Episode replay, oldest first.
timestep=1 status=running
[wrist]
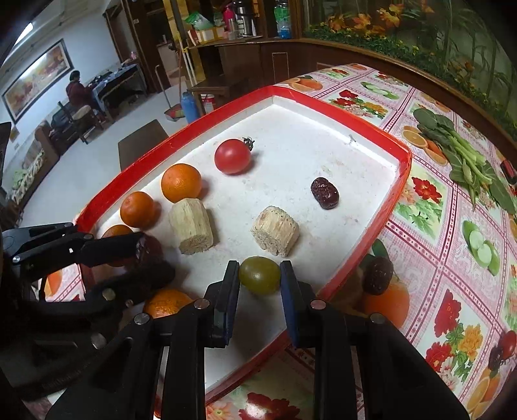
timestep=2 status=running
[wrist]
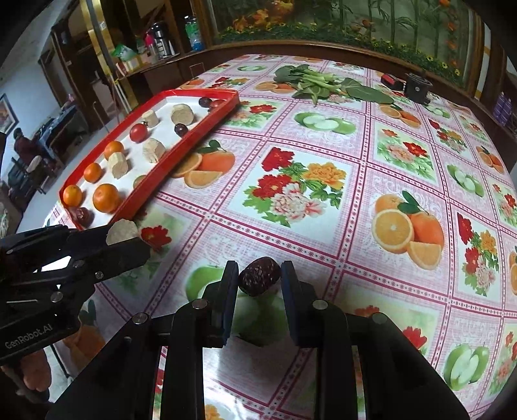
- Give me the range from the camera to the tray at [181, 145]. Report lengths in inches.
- About 8.2 inches
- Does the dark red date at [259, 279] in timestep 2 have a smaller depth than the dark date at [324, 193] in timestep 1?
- Yep
